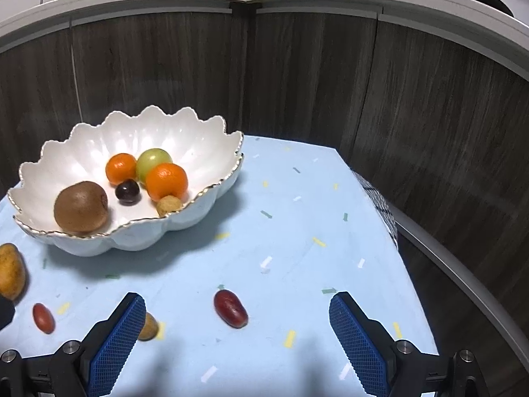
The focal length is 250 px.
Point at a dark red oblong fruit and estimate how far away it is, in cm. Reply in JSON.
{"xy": [229, 308], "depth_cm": 17.5}
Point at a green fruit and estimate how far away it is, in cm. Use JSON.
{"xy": [151, 158], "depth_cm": 27.3}
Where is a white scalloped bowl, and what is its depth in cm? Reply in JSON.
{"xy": [209, 156], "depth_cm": 32.1}
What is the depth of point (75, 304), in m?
0.177
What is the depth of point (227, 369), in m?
0.150
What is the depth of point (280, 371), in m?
0.149
